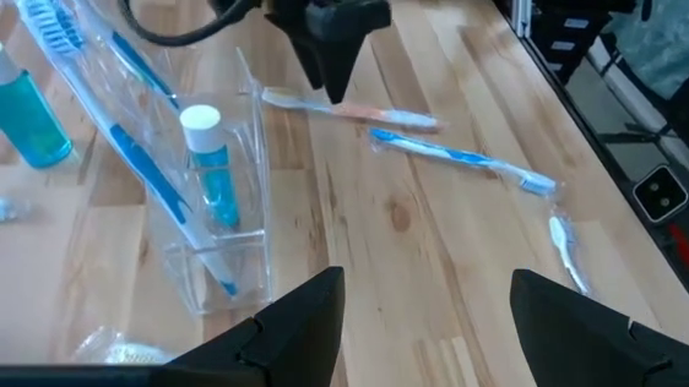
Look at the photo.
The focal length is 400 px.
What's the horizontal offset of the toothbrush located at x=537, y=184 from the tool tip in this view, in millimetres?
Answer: right: 127 millimetres
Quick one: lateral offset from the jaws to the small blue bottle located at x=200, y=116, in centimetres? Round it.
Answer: left: 13 centimetres
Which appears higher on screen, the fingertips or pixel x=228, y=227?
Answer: pixel x=228, y=227
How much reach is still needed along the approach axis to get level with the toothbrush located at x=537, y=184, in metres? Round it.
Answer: around 0.28 metres
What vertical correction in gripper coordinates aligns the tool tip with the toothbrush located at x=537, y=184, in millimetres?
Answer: down: 40 millimetres
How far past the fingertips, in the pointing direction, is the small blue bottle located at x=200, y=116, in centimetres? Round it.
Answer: around 15 centimetres
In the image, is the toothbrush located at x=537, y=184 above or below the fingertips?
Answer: above
